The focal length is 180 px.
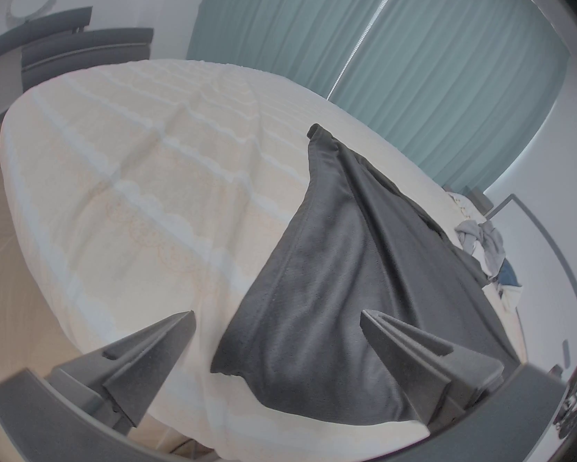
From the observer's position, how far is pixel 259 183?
6.92 inches

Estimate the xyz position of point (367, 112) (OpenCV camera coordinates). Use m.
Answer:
(0.663, -0.970, 1.261)

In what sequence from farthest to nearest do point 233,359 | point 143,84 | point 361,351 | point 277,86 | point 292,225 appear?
point 277,86
point 143,84
point 292,225
point 361,351
point 233,359

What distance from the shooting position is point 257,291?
10.7 cm

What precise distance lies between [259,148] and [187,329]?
0.683 ft

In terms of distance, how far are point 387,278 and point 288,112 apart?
40.8cm

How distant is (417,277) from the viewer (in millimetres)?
196

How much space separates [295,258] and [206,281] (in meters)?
0.064

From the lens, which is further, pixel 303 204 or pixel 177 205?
pixel 303 204

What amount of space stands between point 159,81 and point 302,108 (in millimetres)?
394

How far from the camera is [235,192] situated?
15.0cm

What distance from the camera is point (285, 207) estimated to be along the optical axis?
17.2 centimetres

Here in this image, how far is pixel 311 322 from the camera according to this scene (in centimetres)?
10.8

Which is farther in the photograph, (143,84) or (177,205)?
(143,84)

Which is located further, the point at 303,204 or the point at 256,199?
the point at 303,204

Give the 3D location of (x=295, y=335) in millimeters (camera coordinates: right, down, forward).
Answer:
(5, 62, 98)

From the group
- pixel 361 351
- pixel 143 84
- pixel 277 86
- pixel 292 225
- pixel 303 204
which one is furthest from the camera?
pixel 277 86

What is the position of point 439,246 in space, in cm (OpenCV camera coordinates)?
(31.6, 3.4, 31.3)

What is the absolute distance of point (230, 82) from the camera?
37.1 centimetres

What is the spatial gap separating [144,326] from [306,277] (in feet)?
0.348

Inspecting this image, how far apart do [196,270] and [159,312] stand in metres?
0.033

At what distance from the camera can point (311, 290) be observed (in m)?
0.123

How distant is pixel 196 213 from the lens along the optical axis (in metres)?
0.126
